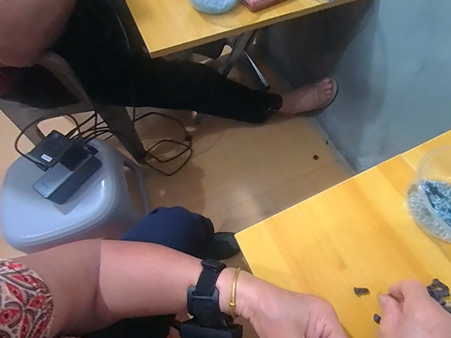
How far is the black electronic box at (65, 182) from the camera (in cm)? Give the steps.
Edges: (44, 197), (94, 148)
True size ≈ 15.9 cm
Size in pixels = √((94 − 44)² + (197 − 148)²) = 70 px
Focal length ≈ 230 px
Distance = focal length × true size ÷ size in pixels = 230 × 15.9 ÷ 70 = 52.2 cm
